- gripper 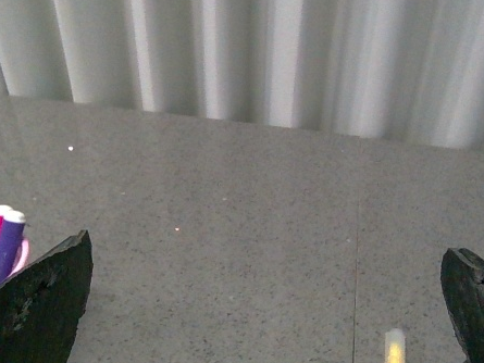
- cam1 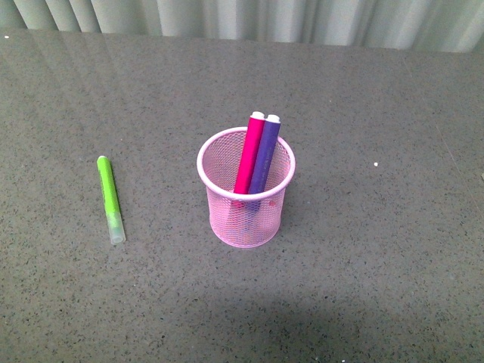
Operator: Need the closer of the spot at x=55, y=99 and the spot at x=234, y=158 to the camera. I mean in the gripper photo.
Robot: the spot at x=234, y=158
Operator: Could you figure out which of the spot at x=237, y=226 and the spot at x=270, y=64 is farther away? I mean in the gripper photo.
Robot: the spot at x=270, y=64
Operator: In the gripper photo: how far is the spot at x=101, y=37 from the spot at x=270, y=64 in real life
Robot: ~28.4cm
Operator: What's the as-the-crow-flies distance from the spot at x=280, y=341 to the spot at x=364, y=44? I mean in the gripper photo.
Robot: ~43.7cm
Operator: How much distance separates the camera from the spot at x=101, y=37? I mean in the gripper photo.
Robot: ~69.8cm
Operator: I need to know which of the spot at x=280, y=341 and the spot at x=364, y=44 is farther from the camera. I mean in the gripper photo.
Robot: the spot at x=364, y=44
